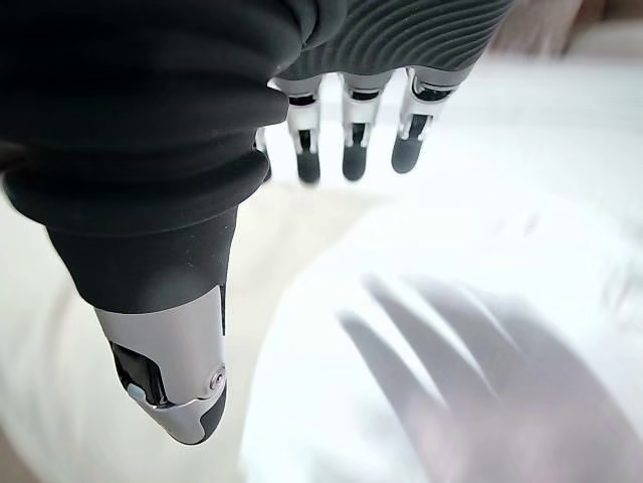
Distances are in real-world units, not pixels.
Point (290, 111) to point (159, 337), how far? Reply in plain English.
As the crow flies, point (290, 111) to point (159, 337) is 11.2 cm.
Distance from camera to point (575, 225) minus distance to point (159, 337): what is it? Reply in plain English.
The range offset of point (575, 225) beyond point (159, 337) is 26.1 cm.
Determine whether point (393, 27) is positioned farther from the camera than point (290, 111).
No
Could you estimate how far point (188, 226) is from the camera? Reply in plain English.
From the look of it, point (188, 226) is 6.2 cm from the camera.
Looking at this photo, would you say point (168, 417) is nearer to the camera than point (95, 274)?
No
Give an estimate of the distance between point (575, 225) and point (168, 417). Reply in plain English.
Straight-line distance, point (575, 225) to point (168, 417): 41.5 cm.
